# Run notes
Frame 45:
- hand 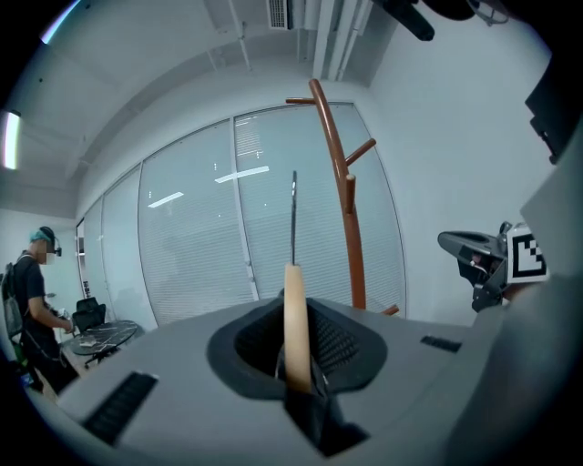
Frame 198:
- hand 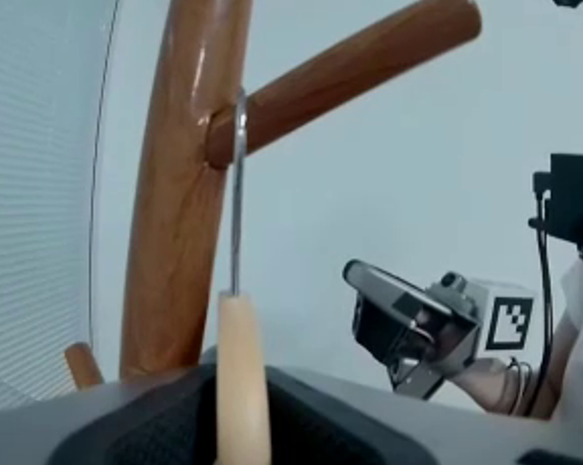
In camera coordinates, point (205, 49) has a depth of 0.093 meters.
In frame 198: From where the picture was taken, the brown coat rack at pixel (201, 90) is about 0.104 meters away.
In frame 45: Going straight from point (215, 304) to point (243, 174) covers 0.919 meters.
